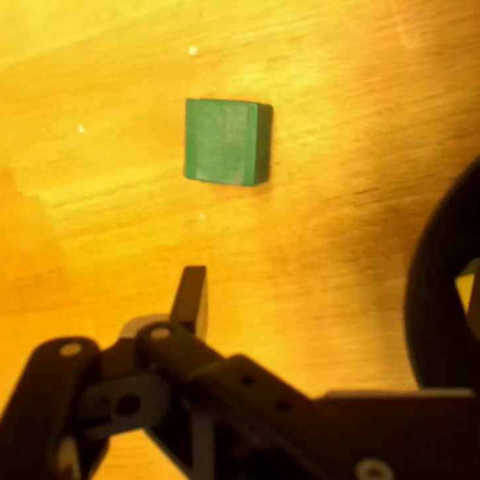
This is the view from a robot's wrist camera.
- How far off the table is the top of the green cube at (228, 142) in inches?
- 1.1 in
